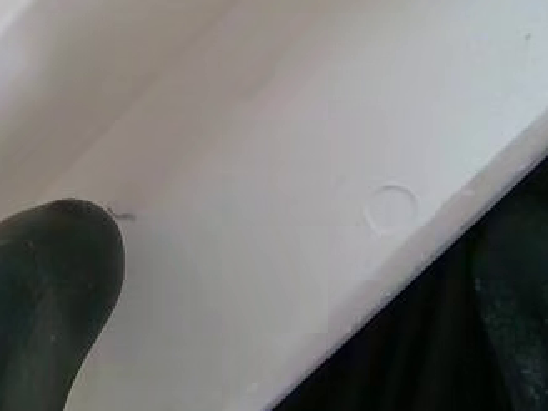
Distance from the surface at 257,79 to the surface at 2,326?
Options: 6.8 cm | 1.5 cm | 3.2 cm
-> 6.8 cm
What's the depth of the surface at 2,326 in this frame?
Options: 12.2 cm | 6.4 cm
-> 6.4 cm
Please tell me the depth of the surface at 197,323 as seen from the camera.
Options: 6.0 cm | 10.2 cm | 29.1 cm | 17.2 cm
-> 10.2 cm
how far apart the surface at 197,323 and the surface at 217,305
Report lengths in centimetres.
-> 0.4 cm
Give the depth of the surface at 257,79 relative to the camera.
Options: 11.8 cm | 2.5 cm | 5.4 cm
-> 11.8 cm
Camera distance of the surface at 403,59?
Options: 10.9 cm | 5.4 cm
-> 10.9 cm
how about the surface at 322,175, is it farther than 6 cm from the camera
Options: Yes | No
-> Yes
